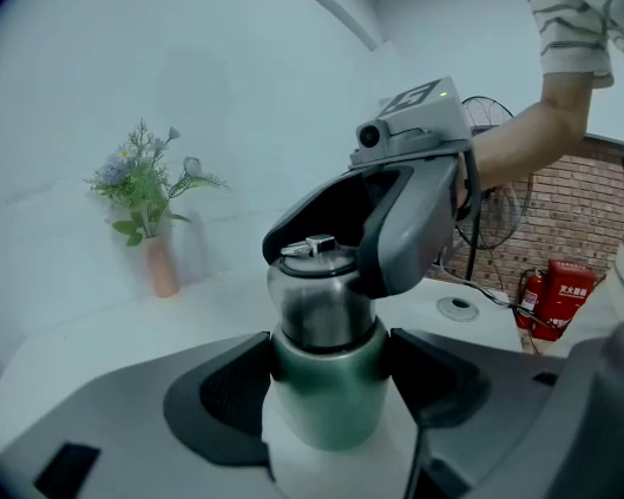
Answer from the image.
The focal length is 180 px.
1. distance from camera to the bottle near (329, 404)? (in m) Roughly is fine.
0.09
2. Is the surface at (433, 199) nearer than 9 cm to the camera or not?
yes
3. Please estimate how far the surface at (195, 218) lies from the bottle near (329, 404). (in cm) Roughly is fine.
46
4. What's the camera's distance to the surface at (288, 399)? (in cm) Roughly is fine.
10
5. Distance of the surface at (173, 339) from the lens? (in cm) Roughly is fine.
21
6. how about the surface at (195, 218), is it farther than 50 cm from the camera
no
